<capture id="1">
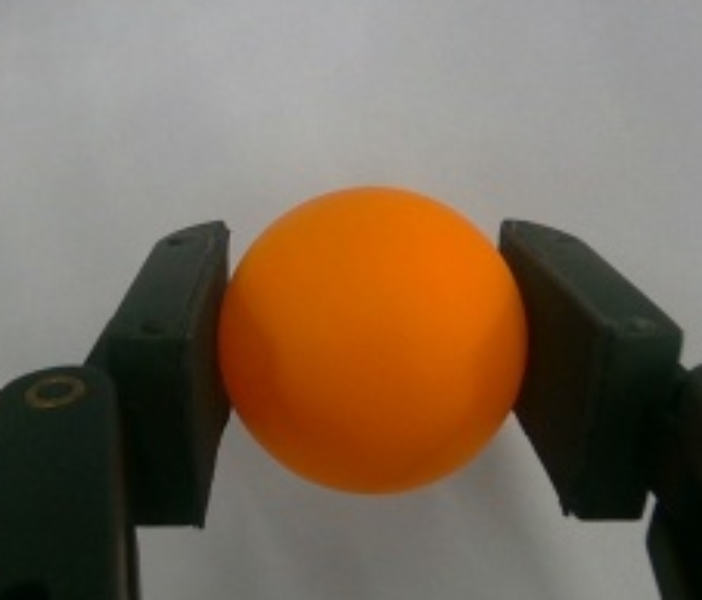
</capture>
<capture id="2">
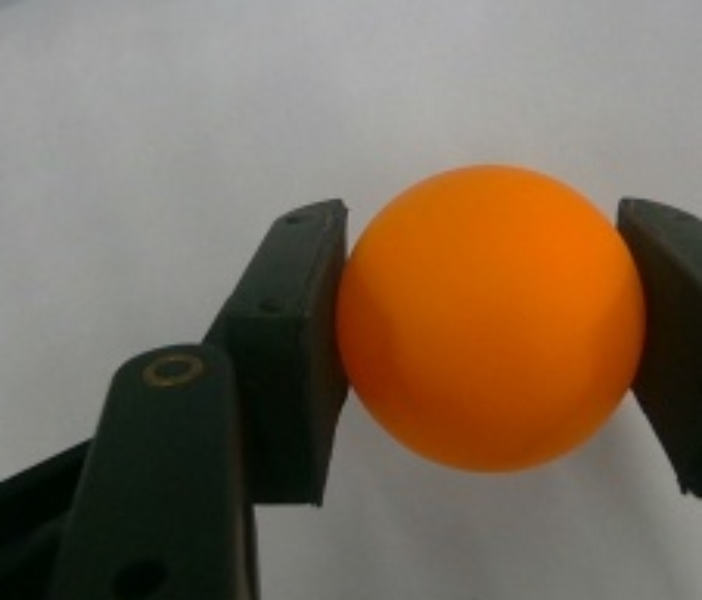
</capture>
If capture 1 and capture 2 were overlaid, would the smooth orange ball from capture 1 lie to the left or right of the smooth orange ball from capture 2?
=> Left
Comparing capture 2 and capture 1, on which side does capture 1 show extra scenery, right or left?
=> Right
